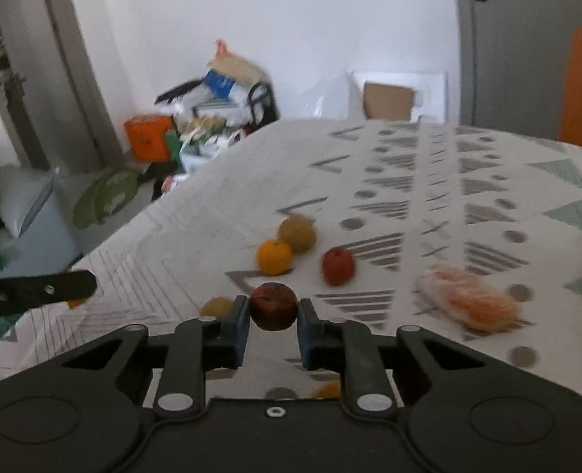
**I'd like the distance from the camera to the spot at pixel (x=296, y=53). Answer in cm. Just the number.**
159

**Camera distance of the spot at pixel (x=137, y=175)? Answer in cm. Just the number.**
222

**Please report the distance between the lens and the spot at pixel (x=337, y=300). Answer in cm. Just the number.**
21

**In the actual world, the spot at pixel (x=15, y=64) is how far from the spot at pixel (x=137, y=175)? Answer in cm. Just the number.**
166

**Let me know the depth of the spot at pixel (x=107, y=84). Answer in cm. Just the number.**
214

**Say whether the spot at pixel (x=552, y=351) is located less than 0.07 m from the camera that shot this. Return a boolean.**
false

